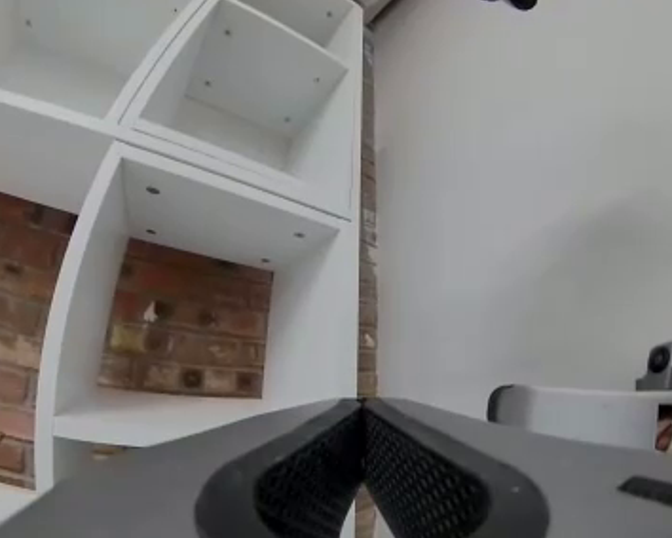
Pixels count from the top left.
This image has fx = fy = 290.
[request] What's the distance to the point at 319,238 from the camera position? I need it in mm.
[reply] About 406mm
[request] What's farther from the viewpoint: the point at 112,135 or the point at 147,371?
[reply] The point at 147,371
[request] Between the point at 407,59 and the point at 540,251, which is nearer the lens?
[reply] The point at 540,251
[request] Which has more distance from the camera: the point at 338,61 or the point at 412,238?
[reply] The point at 412,238
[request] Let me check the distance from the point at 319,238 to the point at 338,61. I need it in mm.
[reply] About 369mm
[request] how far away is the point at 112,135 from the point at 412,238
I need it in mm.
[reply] About 689mm
